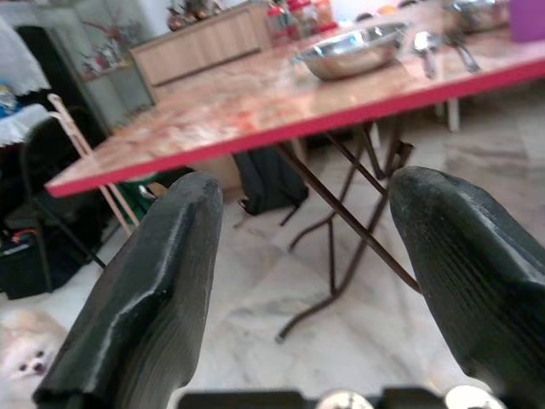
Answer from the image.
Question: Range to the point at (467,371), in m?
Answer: Depth: 0.07 m.

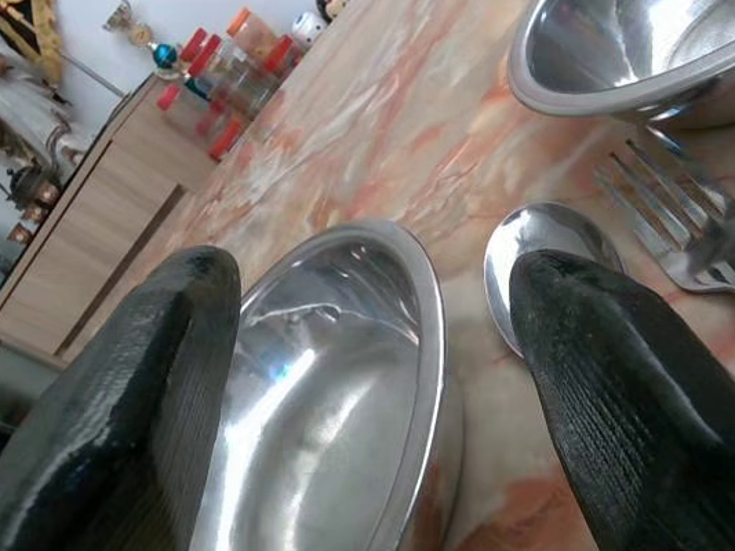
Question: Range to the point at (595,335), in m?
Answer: Depth: 0.07 m.

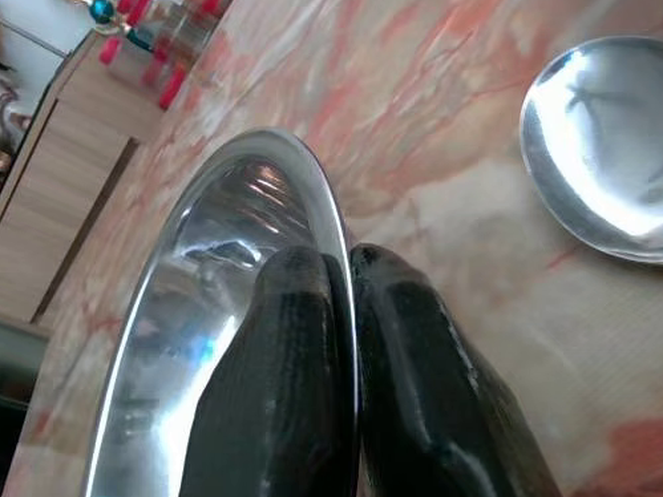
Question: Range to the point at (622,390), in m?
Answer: Depth: 0.11 m.

